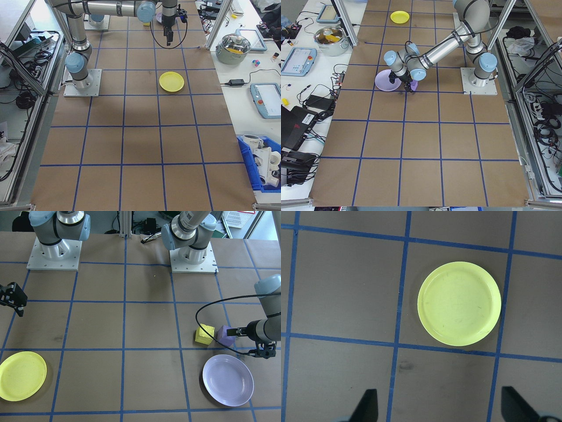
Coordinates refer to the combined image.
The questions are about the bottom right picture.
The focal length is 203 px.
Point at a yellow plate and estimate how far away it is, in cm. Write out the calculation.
Pixel: (459, 304)
Opposite edges: (459, 261), (459, 346)
Span in pixels = 346 − 261 = 85 px
True span ≈ 18.6 cm
Depth = focal length × true span / span in pixels = 203 × 18.6 / 85 = 44.4 cm
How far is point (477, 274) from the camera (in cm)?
45.0
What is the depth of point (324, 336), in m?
0.46
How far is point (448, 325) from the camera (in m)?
0.46
